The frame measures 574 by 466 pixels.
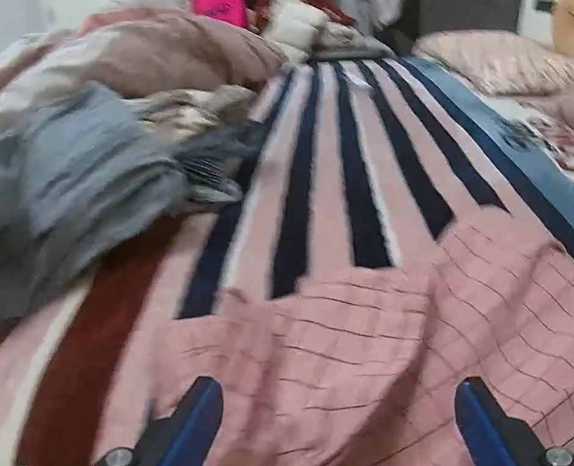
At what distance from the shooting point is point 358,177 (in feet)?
1.44

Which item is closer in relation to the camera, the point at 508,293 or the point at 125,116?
the point at 508,293

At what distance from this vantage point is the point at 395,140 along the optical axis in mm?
532

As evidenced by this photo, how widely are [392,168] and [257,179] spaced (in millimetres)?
168

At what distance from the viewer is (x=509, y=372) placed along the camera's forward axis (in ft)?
0.47

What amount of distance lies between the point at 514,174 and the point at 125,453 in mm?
484

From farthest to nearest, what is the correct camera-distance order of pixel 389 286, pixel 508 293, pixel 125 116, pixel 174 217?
pixel 174 217, pixel 125 116, pixel 389 286, pixel 508 293

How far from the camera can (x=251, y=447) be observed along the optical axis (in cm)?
13.5

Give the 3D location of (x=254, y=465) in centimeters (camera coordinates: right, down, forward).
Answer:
(-1.6, 9.1, 12.8)

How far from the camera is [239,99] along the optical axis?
1.387 ft

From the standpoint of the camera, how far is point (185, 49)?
2.240 ft

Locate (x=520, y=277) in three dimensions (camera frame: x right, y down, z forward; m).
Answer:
(0.127, 0.021, 0.176)

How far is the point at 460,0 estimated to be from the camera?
1107 millimetres

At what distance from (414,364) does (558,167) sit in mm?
437

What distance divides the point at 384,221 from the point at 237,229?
0.14 metres

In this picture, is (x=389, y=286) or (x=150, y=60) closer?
(x=389, y=286)

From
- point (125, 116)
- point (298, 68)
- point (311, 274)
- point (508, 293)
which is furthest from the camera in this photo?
point (298, 68)

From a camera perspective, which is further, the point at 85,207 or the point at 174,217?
the point at 174,217

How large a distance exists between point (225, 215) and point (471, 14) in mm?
1318

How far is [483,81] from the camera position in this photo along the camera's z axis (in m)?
0.72

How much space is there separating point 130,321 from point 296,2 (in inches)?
72.85

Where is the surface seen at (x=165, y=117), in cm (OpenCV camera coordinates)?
(-13.8, -13.1, 39.5)

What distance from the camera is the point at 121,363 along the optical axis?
24.1 centimetres
